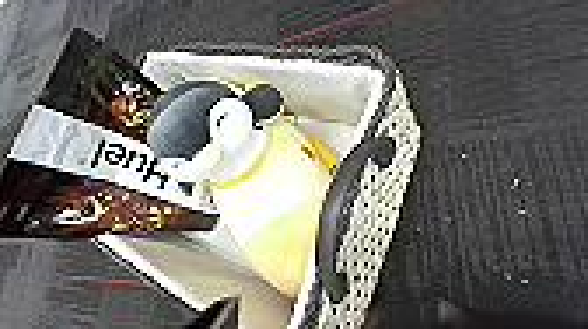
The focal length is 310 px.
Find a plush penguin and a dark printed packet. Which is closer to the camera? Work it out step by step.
Plush penguin: at (222, 138), depth ~ 27.4 cm
Dark printed packet: at (85, 187), depth ~ 37.5 cm
Comparison: 27.4 < 37.5
Closer: plush penguin
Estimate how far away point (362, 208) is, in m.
0.28
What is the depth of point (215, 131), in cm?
27.2
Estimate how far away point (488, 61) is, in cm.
38.7
